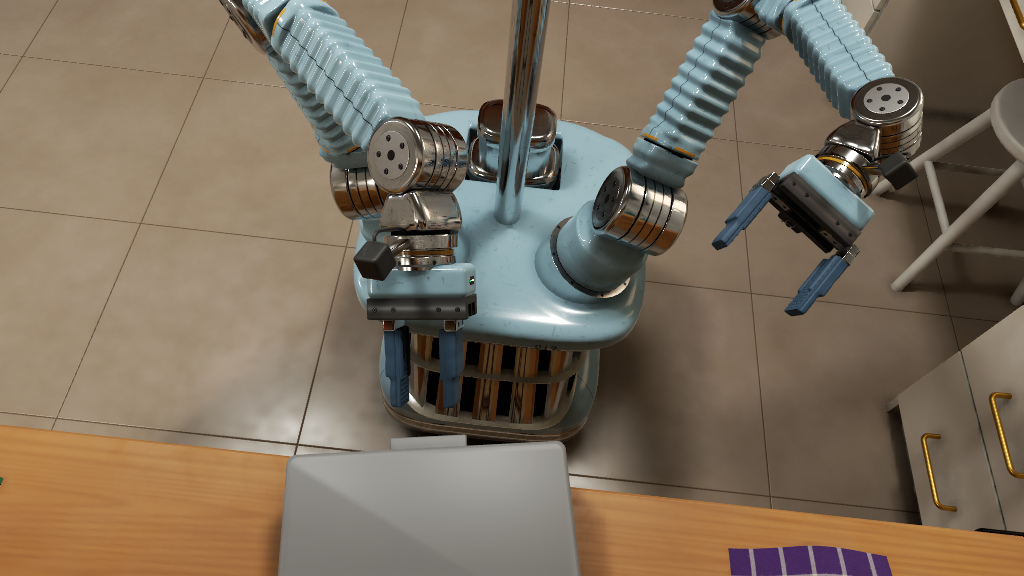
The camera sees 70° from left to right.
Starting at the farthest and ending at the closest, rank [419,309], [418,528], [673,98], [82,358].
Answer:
[82,358] → [673,98] → [419,309] → [418,528]

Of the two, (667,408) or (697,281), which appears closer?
(667,408)

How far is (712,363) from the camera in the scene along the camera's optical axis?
5.535ft

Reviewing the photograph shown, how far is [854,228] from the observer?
75.2cm

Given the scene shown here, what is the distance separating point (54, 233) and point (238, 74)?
64.5 cm

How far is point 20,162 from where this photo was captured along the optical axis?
1.83 m

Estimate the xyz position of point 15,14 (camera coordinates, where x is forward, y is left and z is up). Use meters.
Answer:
(2.093, 1.427, 0.786)

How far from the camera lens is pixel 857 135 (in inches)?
30.09

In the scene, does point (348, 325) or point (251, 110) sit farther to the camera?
point (251, 110)

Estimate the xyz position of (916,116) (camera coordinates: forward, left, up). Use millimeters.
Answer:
(755, -419, 178)

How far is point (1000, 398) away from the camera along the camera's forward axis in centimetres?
126.6

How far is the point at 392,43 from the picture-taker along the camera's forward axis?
7.043 feet

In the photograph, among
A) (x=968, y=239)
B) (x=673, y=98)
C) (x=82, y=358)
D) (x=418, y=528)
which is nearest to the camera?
(x=418, y=528)

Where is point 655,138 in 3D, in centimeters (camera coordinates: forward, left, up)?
(107.0, -21.1, 22.0)

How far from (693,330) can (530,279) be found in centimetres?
63.2

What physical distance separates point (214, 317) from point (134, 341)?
0.17 metres

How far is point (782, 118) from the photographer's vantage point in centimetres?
210.8

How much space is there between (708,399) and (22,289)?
1574 millimetres

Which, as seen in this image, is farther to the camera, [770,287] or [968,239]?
[968,239]

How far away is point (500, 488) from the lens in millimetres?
642

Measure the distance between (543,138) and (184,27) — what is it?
140.0 cm

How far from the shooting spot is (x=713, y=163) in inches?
78.74
